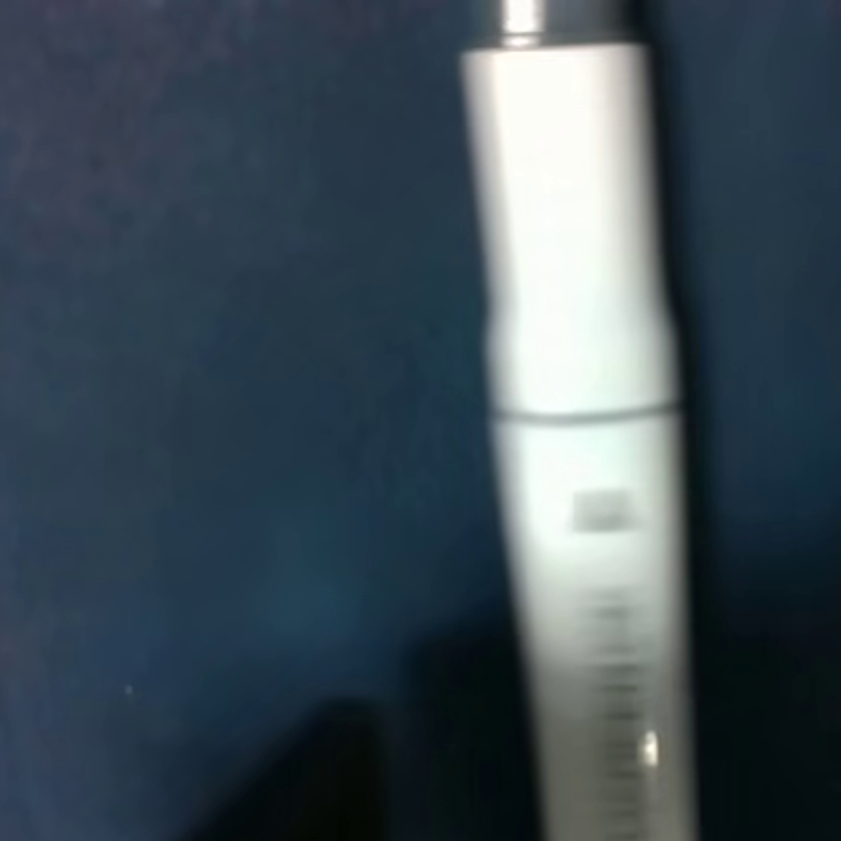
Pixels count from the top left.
(1) What left-right and up-down translation of the end effector aligns it with the white pen at (584, 371), leaving depth alone (millimetres)? Just the number. Use signs: + is right and up.
Solution: -3, 42
(2) remaining fingertip advance to the white pen at (584, 371) (millimetres)? Just the number.
Solution: 6
